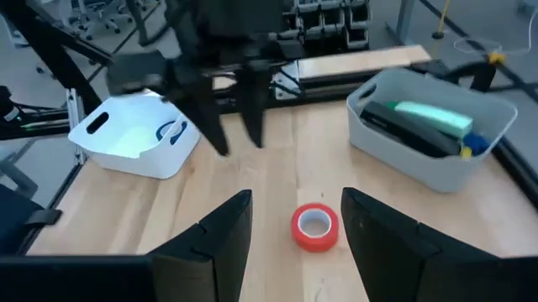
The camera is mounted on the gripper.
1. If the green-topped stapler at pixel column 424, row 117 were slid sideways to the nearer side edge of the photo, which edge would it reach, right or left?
right
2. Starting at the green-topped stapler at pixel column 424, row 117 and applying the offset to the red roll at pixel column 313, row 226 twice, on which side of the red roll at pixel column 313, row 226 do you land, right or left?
left
